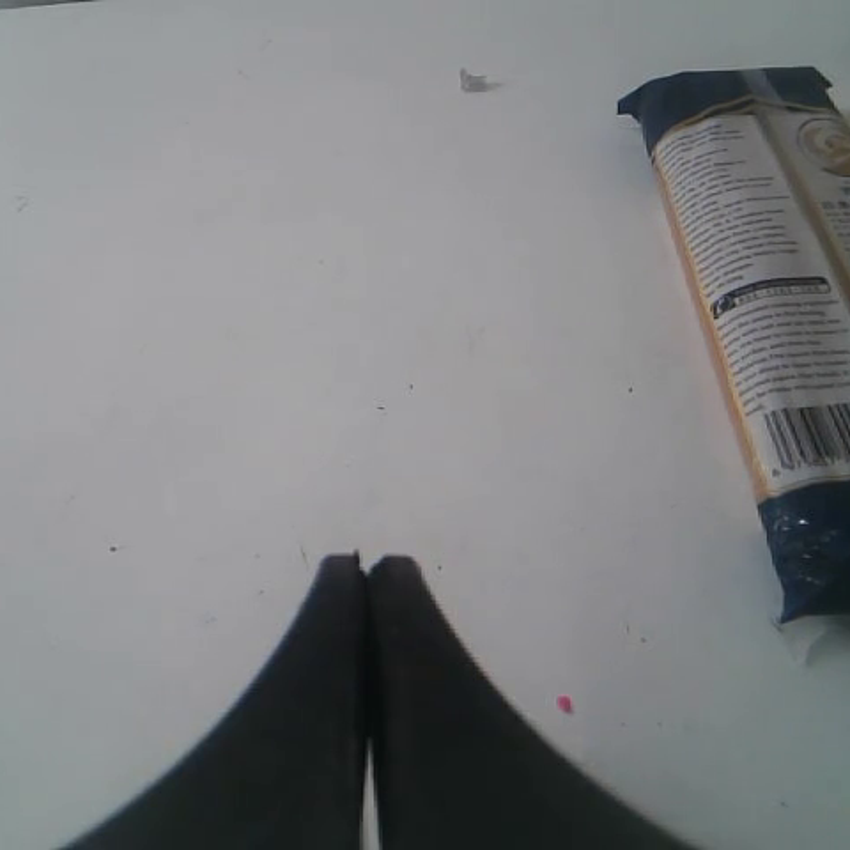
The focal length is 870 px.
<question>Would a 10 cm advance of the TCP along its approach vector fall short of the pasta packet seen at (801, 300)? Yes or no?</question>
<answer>Yes.</answer>
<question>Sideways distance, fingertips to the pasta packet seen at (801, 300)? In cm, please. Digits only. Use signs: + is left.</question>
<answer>-16.1</answer>
